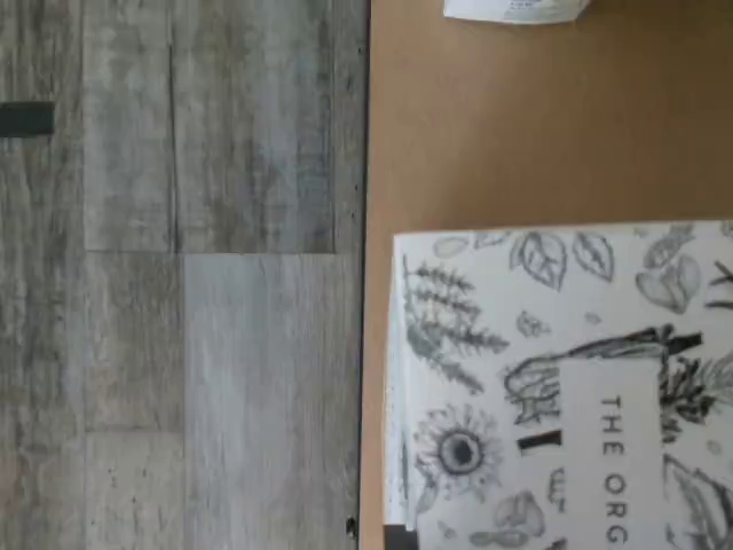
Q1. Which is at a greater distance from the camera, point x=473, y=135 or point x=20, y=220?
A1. Point x=20, y=220.

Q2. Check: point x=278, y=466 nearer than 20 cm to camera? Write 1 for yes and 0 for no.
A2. 0

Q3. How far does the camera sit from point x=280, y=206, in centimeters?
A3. Roughly 37.7 cm.

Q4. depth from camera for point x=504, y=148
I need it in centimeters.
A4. Roughly 30.4 cm.

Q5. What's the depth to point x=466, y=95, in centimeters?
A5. Roughly 30.4 cm.

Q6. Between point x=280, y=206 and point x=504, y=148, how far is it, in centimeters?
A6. Roughly 13.2 cm.

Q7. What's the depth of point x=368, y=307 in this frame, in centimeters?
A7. Roughly 30.7 cm.

